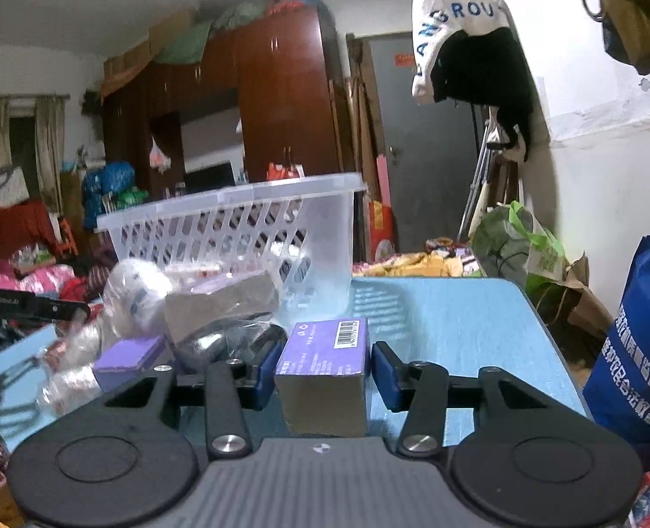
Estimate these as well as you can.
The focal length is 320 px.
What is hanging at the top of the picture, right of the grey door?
It is a black and white piece of clothing with lettering on it.

Give me the range from the camera to the point at (174, 61). In meters, please. No need to be exact. Return JSON.
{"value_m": 2.4}

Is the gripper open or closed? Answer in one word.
Open

Which object lies further away from the lens, the white bag located at (451, 29) or the purple box located at (324, 363)? Return JSON.
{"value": "white bag"}

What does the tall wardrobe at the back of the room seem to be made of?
It seems to be made of dark reddish-brown wood.

